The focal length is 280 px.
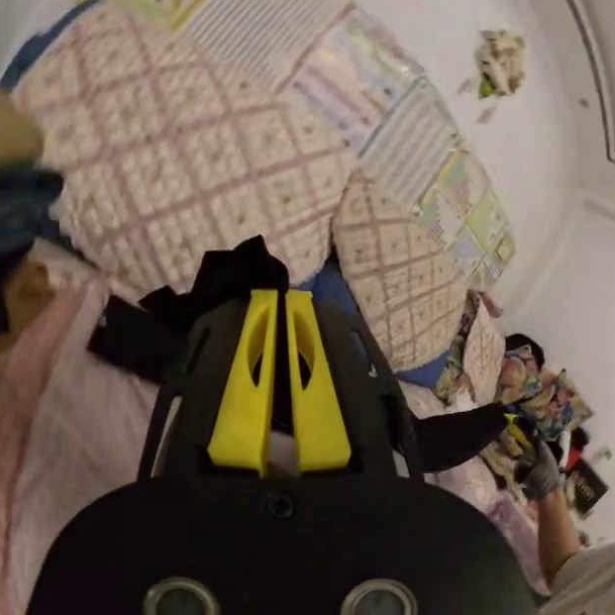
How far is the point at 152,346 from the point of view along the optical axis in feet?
2.08

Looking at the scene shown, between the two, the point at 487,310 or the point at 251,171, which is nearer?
the point at 251,171

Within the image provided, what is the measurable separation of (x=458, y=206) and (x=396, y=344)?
1.38 meters

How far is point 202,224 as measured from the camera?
78.6cm

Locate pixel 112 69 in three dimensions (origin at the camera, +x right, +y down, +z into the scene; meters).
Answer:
(-0.584, -0.724, 0.518)

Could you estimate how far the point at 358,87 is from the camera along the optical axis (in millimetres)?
1277

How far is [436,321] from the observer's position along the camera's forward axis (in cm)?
163.2

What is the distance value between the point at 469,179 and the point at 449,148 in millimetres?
379

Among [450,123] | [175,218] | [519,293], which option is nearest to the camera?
[175,218]

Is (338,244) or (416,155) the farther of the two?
(416,155)

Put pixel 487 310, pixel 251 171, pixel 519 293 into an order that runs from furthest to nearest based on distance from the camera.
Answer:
pixel 519 293 → pixel 487 310 → pixel 251 171

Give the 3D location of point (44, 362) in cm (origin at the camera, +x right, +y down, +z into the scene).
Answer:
(-50.2, 11.7, 37.9)

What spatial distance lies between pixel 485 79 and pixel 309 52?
4.712 feet

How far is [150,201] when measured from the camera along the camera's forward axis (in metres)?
0.68

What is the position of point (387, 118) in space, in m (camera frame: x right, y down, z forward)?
(0.513, -1.138, 1.433)

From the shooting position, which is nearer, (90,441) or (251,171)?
(90,441)

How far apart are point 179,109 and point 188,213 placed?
13.53 inches

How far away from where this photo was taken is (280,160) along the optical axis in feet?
2.93

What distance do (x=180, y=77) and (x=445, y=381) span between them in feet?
7.83

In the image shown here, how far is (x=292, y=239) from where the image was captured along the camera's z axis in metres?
1.00

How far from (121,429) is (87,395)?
0.09 metres

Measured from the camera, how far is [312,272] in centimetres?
111.9

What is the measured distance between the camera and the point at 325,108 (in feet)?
4.27
